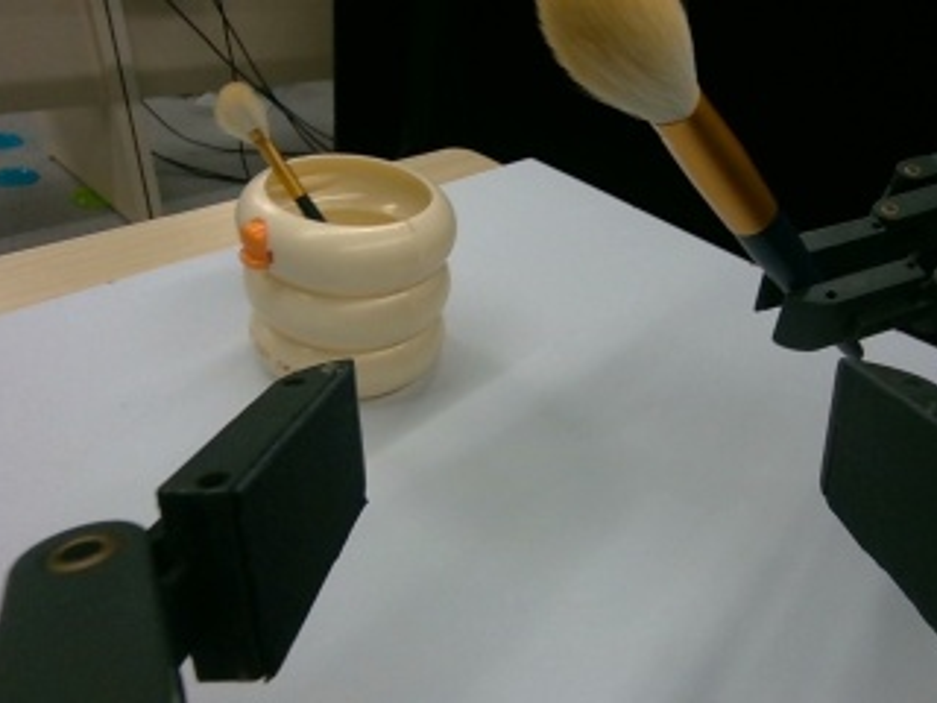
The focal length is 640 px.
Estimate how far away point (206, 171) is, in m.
1.879
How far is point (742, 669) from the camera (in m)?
0.251
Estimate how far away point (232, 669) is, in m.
0.070
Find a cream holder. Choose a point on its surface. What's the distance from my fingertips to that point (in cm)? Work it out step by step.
Where the fingertips would meet: at (602, 388), depth: about 11.2 cm
Cream holder: at (346, 270), depth: about 27.4 cm
Ahead = object depth - fingertip depth = 27.4 - 11.2 = 16.2 cm
Right of the fingertips: about -9.5 cm
Down from the fingertips: about -4.1 cm
Total distance = sqrt(ahead^2 + right^2 + down^2) = sqrt(16.2^2 + (-9.5)^2 + (-4.1)^2) = 19.2 cm
